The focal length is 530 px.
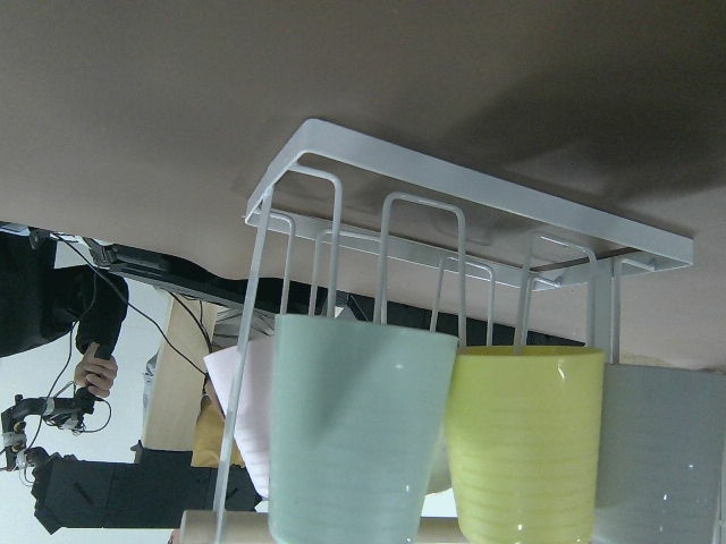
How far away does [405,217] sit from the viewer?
0.32 m

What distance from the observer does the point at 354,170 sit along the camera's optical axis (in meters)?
0.25

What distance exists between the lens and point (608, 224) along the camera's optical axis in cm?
26.8

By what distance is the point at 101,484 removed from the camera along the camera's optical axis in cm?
102.3

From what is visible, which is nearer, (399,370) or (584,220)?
(399,370)

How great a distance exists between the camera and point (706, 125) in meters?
0.18

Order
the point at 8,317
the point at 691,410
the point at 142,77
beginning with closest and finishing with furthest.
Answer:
the point at 142,77 < the point at 691,410 < the point at 8,317

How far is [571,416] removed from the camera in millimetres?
210

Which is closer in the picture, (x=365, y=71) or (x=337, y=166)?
(x=365, y=71)

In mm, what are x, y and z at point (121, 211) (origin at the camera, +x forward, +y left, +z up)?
(397, 182, 48)

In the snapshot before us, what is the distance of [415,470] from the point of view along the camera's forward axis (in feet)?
0.62

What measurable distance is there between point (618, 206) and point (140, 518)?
1.09 metres

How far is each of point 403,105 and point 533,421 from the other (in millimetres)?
132

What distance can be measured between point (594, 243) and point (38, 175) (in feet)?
1.14

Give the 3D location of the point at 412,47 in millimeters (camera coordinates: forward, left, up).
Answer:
(161, -15, 70)

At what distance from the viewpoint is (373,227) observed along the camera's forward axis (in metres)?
0.35

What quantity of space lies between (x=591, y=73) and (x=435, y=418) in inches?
5.05

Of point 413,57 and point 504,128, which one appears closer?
point 413,57

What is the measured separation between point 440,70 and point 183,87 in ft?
0.33

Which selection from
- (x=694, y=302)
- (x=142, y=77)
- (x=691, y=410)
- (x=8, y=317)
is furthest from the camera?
(x=8, y=317)

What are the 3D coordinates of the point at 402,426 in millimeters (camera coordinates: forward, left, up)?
(184, -13, -53)

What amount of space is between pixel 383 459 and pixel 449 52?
13.4cm

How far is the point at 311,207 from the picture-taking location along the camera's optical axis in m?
0.33
